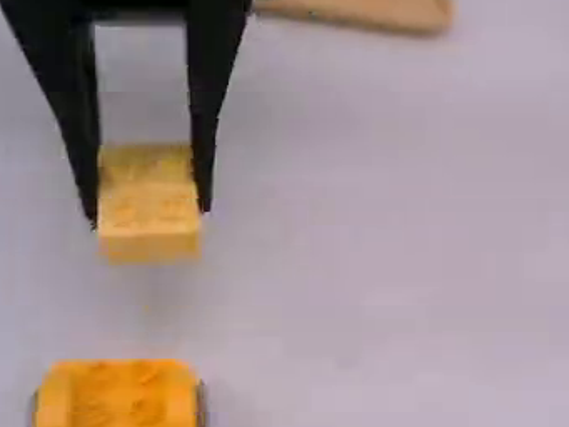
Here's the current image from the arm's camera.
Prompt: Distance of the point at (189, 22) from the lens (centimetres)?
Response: around 21.0cm

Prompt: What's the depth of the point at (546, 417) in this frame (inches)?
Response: around 11.8in

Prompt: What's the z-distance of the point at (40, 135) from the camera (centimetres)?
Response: around 35.8cm

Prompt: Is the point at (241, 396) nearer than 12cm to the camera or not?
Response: no

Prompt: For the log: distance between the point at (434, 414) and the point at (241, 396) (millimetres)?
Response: around 89mm

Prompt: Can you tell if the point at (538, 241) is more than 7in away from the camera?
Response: yes

